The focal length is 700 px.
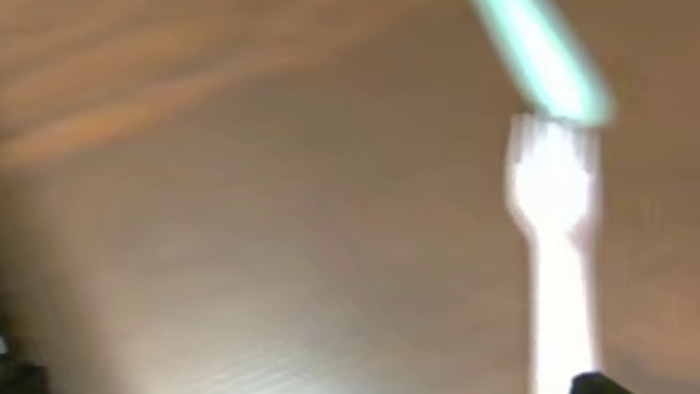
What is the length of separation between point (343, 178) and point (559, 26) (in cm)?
12.0

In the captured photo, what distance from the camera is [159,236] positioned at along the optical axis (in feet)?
1.048

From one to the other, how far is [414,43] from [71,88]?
0.161 meters

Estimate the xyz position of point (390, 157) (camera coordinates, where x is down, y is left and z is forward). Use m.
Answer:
(-0.018, -0.018, 0.320)

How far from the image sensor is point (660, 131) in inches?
12.68

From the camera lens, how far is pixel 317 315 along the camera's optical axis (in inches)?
12.71

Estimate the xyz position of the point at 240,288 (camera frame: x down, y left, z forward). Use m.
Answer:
(0.042, 0.051, 0.321)

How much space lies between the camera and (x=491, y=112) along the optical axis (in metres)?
0.320

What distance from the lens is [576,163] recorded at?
12.67 inches

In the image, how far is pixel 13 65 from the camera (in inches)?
12.35

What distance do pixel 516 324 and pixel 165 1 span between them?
219 mm

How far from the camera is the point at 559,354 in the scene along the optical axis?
1.068ft

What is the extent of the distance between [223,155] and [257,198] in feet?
0.083

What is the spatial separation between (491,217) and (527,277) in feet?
0.105

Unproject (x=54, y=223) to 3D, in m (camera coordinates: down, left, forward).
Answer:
(0.013, 0.139, 0.318)

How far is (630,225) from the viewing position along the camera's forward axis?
0.324 m

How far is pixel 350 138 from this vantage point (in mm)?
319

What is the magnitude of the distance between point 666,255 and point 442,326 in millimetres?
106
